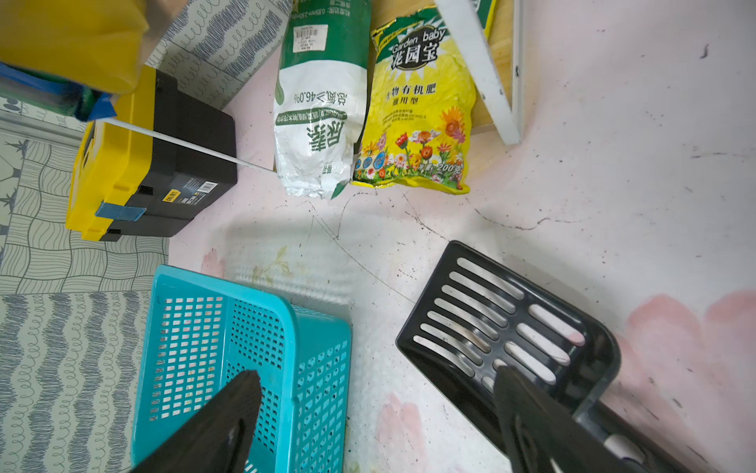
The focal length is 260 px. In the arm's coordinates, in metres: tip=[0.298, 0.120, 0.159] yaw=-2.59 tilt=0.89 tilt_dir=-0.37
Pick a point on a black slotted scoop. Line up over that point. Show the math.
Black slotted scoop: pixel (491, 311)
Where the gripper would land: (484, 334)
Offset right in the picture ≈ 0.006 m
Offset up in the picture ≈ 0.016 m
Picture right, in the arm's axes = (cos(yaw), sin(yaw)) = (cos(-2.59), sin(-2.59)) = (-0.852, -0.524)
Picture up, in the arm's axes = (-sin(yaw), cos(yaw)) = (0.524, -0.852)
Move = offset right × picture right + offset up × picture up = 0.006 × (-0.852, -0.524) + 0.016 × (0.524, -0.852) = (0.003, -0.017) m
New position = tip + move = (0.298, 0.120) + (0.003, -0.017) = (0.301, 0.103) m
Length of the move = √(0.003² + (-0.017)²) = 0.017 m
Lined up already (within 0.02 m)? 0.017 < 0.02, so yes
